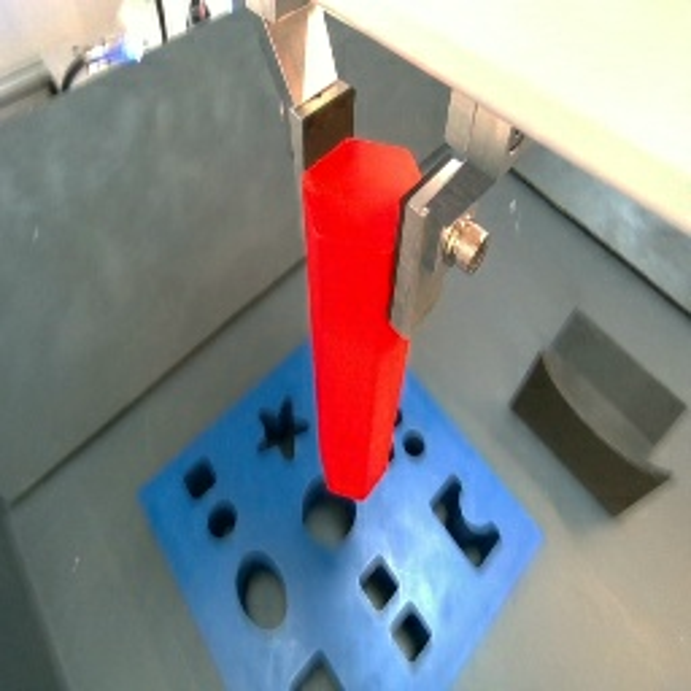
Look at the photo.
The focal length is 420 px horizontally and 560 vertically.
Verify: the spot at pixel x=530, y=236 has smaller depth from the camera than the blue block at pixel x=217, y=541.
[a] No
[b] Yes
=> a
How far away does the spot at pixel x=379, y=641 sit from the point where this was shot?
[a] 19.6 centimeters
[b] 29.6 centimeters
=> b
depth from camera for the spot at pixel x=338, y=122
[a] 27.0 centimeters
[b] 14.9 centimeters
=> b
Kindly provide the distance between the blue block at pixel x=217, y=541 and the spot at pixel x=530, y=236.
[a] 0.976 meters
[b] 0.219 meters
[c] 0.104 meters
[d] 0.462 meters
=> d
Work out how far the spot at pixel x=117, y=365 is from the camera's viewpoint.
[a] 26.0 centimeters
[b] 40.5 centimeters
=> b
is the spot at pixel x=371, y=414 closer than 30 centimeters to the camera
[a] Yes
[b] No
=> a
